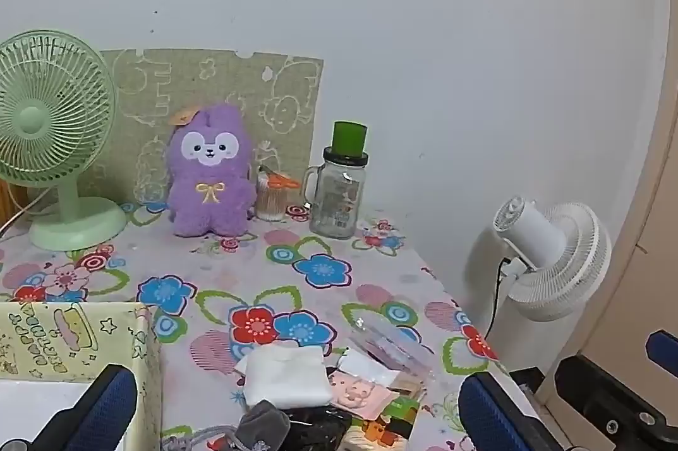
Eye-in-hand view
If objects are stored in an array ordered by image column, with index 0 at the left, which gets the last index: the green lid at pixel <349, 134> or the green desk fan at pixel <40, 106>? the green lid
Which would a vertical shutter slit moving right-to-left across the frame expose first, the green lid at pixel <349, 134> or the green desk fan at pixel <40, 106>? the green lid
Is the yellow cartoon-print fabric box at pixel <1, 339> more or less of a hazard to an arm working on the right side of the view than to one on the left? less
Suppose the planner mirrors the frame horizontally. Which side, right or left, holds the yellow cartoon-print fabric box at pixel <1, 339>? right
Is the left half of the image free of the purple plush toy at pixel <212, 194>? no
